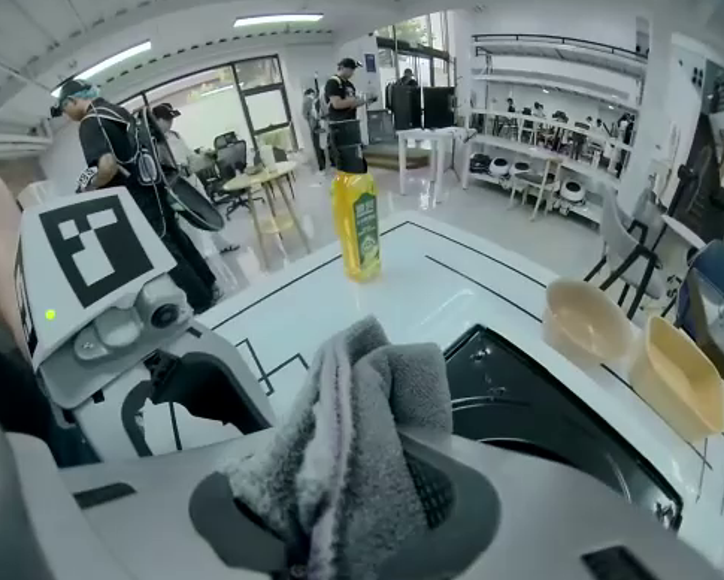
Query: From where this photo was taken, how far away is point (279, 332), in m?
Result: 0.29 metres.
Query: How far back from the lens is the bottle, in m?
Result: 0.29 metres.
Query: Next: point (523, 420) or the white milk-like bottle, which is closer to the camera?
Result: No white milk-like bottle in this image.
